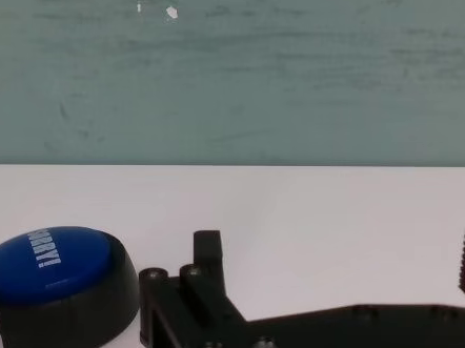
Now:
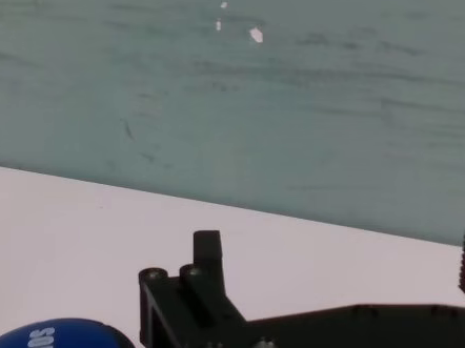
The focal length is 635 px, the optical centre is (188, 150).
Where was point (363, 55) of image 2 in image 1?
[259, 20]
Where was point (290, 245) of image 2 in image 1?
[217, 183]
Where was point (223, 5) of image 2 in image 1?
out of view
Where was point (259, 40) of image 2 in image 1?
[174, 16]
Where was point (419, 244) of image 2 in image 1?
[317, 169]
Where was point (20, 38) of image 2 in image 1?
out of view
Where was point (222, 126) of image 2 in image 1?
[148, 95]
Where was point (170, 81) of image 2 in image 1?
[100, 61]
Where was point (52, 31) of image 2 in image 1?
out of view
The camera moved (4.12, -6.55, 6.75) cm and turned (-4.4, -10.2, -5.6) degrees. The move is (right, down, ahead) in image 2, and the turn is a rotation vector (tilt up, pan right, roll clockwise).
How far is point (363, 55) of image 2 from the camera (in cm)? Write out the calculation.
Match in image 1: (259, 20)
Lens distortion: small
Corrected for the turn = (259, 20) rotated by (4.4, 10.2, 5.6) degrees = (395, -24)
Parallax in y = -24 − 55 = -79 px
Pixels from centre = -24 − 150 = -174 px
Depth = (focal length × move down − pixels from centre × move ahead) ÷ parallax = (635 × (-6.55) − (-174) × 6.75) ÷ (-79) = (-4159.25 − (-1174.5)) ÷ (-79) = -2984.75 ÷ (-79) = 37.8 cm
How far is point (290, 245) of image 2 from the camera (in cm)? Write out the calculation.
Match in image 1: (217, 183)
Lens distortion: small
Corrected for the turn = (217, 183) rotated by (4.4, 10.2, 5.6) degrees = (331, 143)
Parallax in y = 143 − 245 = -102 px
Pixels from centre = 143 − 150 = -7 px
Depth = (focal length × move down − pixels from centre × move ahead) ÷ parallax = (635 × (-6.55) − (-7) × 6.75) ÷ (-102) = (-4159.25 − (-47.25)) ÷ (-102) = -4112 ÷ (-102) = 40.3 cm
